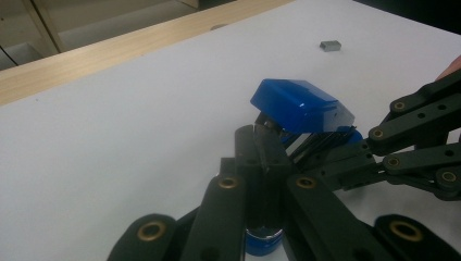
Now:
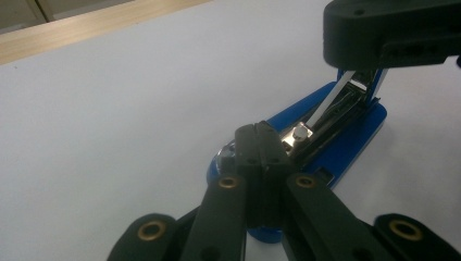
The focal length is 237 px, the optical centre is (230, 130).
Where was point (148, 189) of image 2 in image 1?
[153, 209]
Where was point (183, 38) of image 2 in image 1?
[182, 69]
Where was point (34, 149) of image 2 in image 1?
[55, 174]
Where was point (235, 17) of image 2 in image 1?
[229, 48]
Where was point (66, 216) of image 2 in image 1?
[85, 233]
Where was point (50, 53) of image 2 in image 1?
[65, 86]
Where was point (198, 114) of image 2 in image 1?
[195, 141]
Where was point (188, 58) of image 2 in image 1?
[187, 88]
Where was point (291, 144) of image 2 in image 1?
hidden
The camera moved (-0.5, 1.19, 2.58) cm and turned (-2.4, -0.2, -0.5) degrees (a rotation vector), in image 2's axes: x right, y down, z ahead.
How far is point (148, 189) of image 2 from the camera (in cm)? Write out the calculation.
Same point in image 1: (153, 209)
Lens distortion: small
Without the rotation = (153, 209) rotated by (2.4, 0.2, 0.5) degrees = (154, 197)
Disparity in y = 197 - 189 = 8 px, too small to triangulate
Depth ≈ 13.1 cm
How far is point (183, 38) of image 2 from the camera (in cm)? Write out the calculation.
Same point in image 1: (182, 69)
Lens distortion: small
Without the rotation = (182, 69) rotated by (2.4, 0.2, 0.5) degrees = (183, 58)
Disparity in y = 58 - 38 = 20 px
Pixels from centre = 58 - 130 = -72 px
Depth = (focal length · move down - pixels from centre · move ahead) / disparity = (237 · 1.19 - (-72) · 2.58) / 20 = (282.03 - (-185.76)) / 20 = 467.79 / 20 = 23.4 cm
